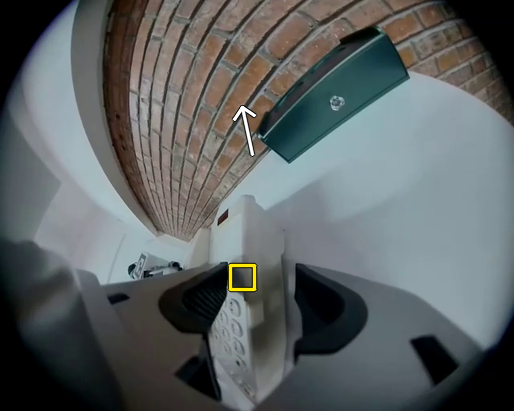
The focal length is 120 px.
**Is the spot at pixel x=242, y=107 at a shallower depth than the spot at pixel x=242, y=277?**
nope

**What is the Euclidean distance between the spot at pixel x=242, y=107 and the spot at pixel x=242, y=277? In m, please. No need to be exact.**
0.36 metres

